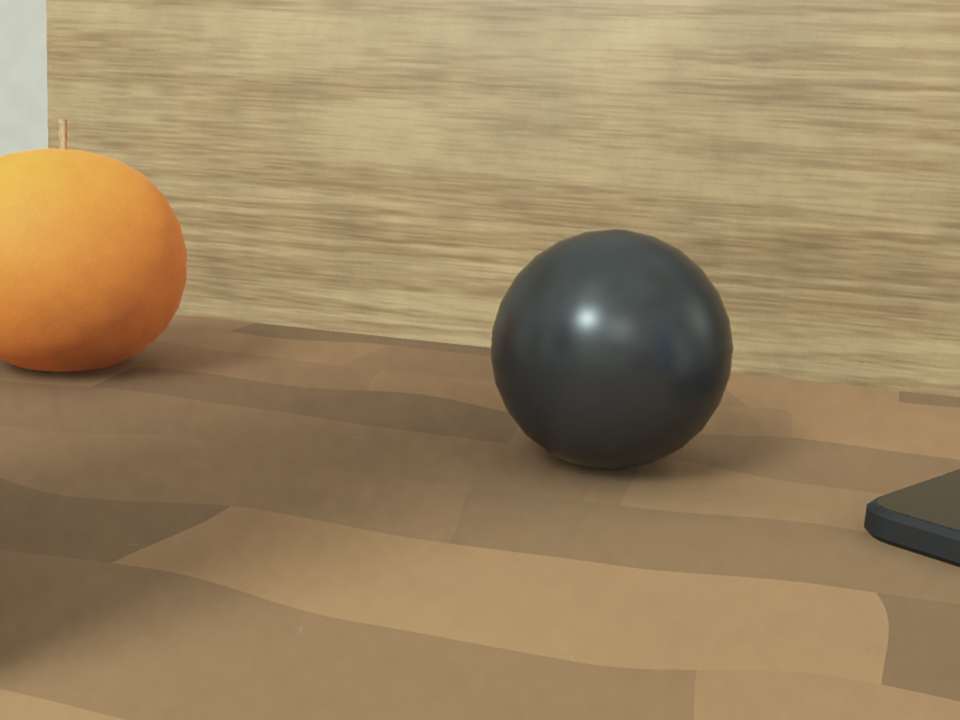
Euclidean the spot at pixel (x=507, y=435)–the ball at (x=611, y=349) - 0.074 m
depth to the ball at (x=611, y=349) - 0.270 m
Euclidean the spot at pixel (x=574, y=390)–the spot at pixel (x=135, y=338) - 0.172 m
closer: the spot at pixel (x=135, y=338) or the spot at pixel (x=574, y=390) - The spot at pixel (x=574, y=390)
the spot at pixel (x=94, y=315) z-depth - 0.353 m
